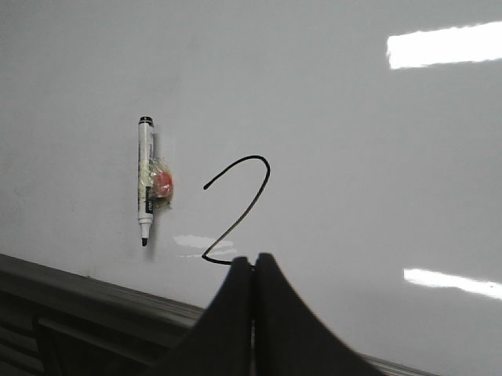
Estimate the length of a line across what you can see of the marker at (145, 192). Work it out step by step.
True size ≈ 13.6 cm
Edge pixels: (145, 117), (145, 244)
Size in pixels = 244 - 117 = 127 px
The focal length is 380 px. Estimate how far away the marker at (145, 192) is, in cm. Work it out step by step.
Depth = focal length * true size / size in pixels = 380 * 13.6 / 127 = 40.7 cm
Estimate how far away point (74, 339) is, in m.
0.514
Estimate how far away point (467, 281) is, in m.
0.279
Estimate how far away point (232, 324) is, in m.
0.077
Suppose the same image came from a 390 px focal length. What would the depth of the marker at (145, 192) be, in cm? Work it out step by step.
Depth = focal length * true size / size in pixels = 390 * 13.6 / 127 = 41.8 cm
